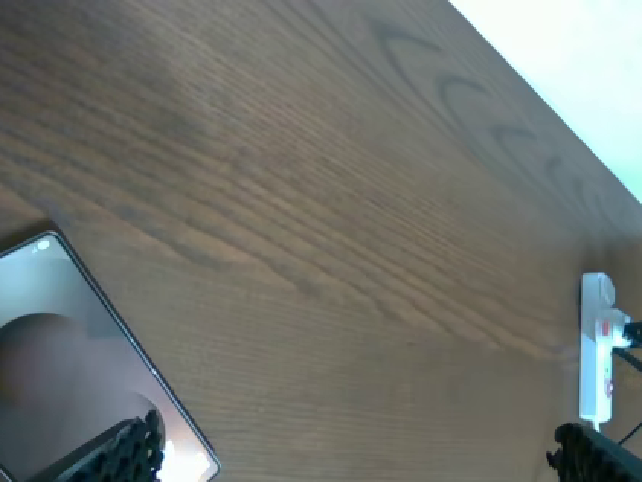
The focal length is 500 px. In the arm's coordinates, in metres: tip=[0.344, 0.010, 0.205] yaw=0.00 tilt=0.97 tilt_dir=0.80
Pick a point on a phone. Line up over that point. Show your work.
Phone: at (11, 340)
Going straight down, the gripper lands at: (61, 393)
Error right in the picture: about -0.023 m
Error up in the picture: about 0.024 m
Picture right, in the arm's axes = (cos(yaw), sin(yaw)) = (cos(0.00), sin(0.00)) = (1.000, 0.000)
Picture up, in the arm's axes = (-sin(yaw), cos(yaw)) = (0.000, 1.000)
Move = error right * picture right + error up * picture up = -0.023 * (1.000, 0.000) + 0.024 * (0.000, 1.000) = (-0.023, 0.024) m
Target = tip + move = (0.344, 0.010) + (-0.023, 0.024) = (0.321, 0.034) m
Length of the move = sqrt((-0.023)^2 + 0.024^2) = 0.033 m
Already lined up (within 0.02 m)? 0.033 >= 0.02, so no
